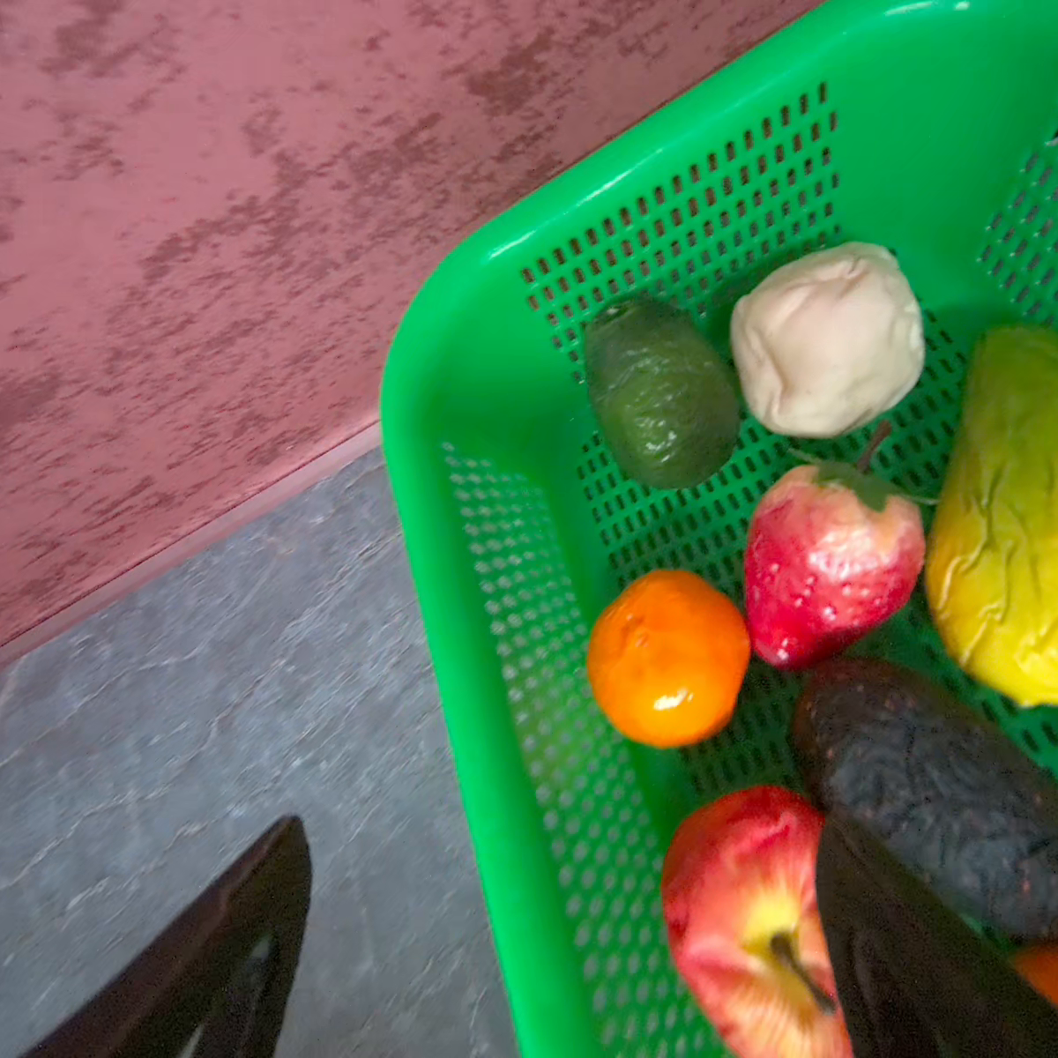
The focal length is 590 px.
Q: Does the green fruit seen at (661, 383) measure wider than 0.03 m across?
(1) No (2) Yes
A: (2)
Q: the orange seen at (666, 648), width
(1) 0.056 m (2) 0.026 m (3) 0.120 m (4) 0.255 m
A: (1)
Q: Guess how far the green fruit seen at (661, 383) is from the lens.
(1) 0.219 m (2) 0.464 m
A: (1)
